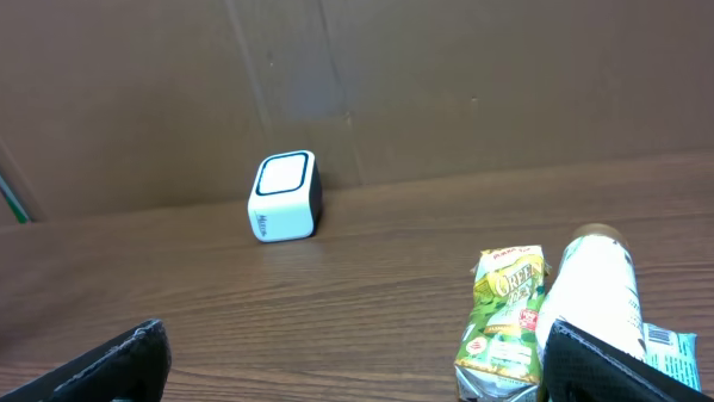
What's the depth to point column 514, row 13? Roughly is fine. 0.51 m.
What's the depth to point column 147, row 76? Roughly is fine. 0.67 m.
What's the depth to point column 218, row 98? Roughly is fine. 0.66 m.
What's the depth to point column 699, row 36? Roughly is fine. 0.48 m.
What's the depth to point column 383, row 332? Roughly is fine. 0.35 m.
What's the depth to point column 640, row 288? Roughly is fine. 0.33 m.
